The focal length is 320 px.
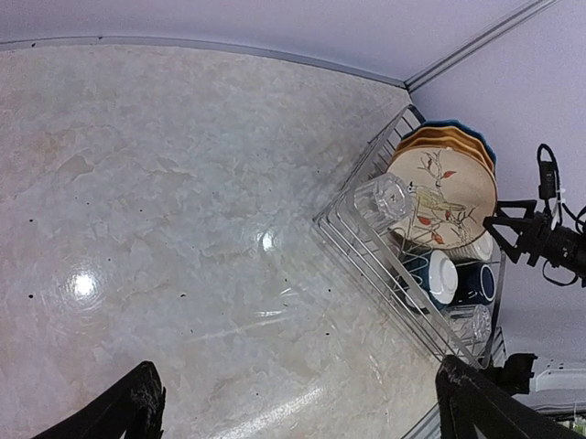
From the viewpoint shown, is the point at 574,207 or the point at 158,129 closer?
the point at 158,129

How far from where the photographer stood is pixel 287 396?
0.364m

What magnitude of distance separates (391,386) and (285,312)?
0.237 meters

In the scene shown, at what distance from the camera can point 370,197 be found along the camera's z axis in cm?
39.4

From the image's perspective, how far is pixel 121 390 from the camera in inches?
2.85

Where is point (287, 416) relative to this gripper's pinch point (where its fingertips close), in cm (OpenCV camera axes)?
(-0.9, 19.6, 26.0)

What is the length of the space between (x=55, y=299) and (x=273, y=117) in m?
0.391

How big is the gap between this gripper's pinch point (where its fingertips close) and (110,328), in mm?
270

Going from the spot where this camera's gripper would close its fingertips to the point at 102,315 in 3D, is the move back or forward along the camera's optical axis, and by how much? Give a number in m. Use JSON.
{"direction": "forward", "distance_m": 0.184}

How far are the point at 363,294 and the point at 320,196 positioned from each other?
167mm

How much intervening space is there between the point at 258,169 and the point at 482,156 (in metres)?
0.343

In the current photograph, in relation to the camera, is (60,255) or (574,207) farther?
(574,207)

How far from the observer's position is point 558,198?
348mm

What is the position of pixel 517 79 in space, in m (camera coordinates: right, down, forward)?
(0.552, -0.348, 0.611)

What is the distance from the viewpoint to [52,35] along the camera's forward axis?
0.321 m

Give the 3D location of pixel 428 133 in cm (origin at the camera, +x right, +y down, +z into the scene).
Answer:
(21.6, -13.8, 47.6)

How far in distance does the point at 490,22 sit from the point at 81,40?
2.807 feet

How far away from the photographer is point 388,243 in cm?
54.9

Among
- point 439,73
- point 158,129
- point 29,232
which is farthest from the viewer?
point 439,73

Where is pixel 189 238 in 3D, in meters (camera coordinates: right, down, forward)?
(-0.120, 0.021, 0.358)

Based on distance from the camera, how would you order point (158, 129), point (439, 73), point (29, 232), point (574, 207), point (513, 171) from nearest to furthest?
point (29, 232), point (158, 129), point (574, 207), point (513, 171), point (439, 73)

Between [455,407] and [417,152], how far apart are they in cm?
43.6

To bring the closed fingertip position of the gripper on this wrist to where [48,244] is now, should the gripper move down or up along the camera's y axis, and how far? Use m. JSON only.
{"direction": "up", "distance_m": 0.026}

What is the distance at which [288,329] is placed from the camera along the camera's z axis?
395mm

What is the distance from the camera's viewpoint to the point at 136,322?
0.975ft

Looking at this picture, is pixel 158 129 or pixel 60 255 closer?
pixel 60 255

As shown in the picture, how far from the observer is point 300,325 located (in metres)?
0.406
